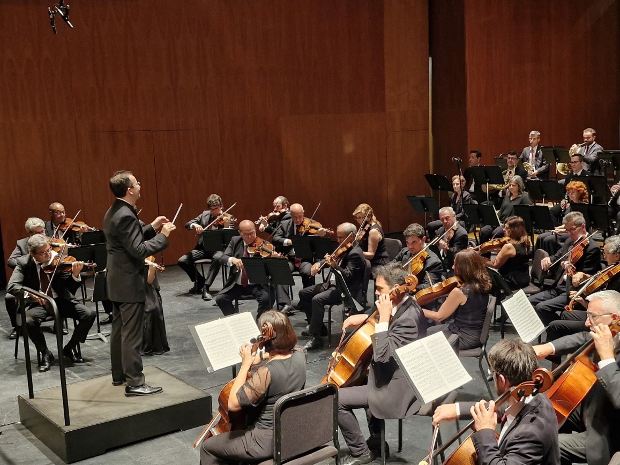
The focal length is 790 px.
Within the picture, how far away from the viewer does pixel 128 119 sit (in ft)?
38.0

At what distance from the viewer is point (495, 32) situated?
1416cm

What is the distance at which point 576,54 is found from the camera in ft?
50.8

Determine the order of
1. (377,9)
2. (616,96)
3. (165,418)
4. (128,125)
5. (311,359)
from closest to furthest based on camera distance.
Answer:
(165,418) < (311,359) < (128,125) < (377,9) < (616,96)

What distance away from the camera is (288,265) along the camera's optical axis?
23.3 feet

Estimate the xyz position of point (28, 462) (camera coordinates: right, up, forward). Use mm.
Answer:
(-1883, -1538, 5327)

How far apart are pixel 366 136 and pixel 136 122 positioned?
4.14m

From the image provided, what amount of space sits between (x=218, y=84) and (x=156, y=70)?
1004 mm

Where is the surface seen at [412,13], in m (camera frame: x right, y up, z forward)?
(1.82, 3.88, 14.00)

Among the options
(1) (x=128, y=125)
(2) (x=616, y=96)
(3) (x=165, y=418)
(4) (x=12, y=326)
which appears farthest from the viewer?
(2) (x=616, y=96)

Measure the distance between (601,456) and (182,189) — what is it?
30.2 ft

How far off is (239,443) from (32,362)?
4.08m

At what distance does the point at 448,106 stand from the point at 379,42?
173 centimetres

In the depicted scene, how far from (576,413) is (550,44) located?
12.3 m

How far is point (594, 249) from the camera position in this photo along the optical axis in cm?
695

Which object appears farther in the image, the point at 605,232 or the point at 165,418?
the point at 605,232

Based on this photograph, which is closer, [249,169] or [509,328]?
[509,328]

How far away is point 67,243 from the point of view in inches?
346

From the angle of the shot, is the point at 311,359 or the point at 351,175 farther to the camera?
the point at 351,175

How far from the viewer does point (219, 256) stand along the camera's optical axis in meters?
8.78

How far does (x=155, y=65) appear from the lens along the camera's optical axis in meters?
11.7

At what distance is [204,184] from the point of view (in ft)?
40.3

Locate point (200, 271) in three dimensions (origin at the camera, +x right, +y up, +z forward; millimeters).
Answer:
(-1551, -556, 11289)
